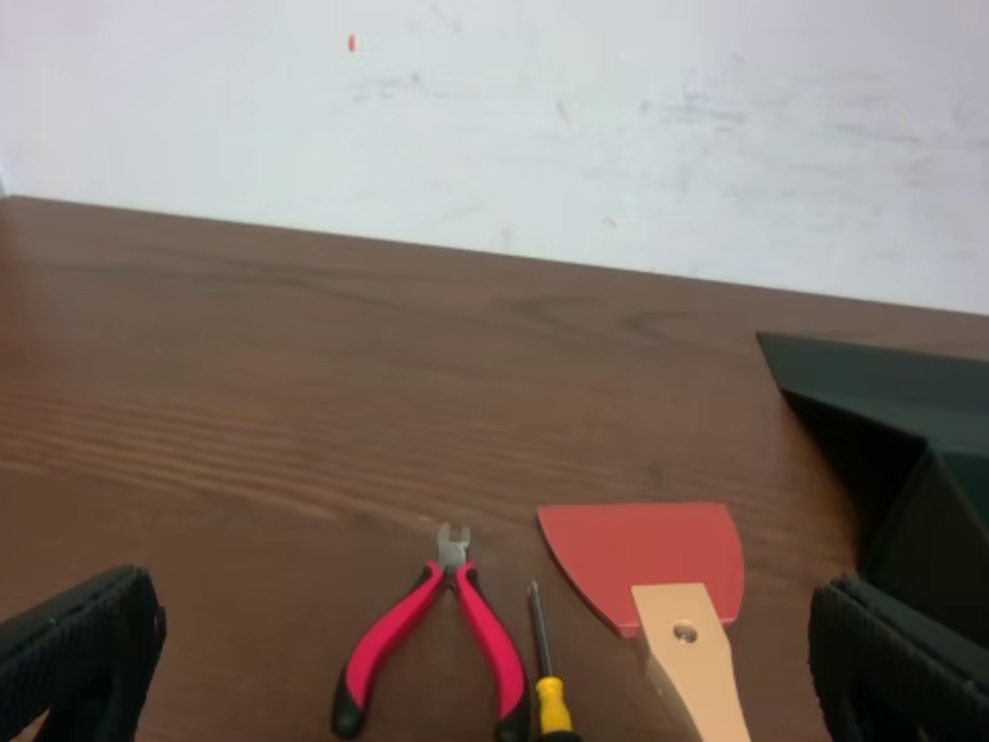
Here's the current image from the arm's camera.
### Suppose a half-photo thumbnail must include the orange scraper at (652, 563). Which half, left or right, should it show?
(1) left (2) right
(2)

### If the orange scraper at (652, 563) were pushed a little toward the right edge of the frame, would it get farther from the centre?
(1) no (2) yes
(2)

